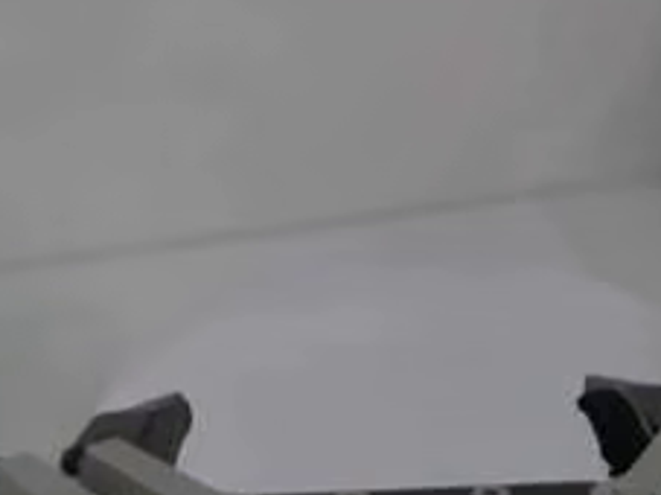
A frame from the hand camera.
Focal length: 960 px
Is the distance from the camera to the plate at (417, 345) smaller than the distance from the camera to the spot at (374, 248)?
Yes.

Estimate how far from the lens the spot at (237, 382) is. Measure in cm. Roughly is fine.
Roughly 56 centimeters.

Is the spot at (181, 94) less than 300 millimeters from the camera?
No.

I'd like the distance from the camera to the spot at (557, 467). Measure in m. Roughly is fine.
Roughly 0.46 meters.

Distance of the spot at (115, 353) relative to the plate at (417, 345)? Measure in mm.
Roughly 198 millimeters.

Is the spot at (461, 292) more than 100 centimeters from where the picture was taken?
No.

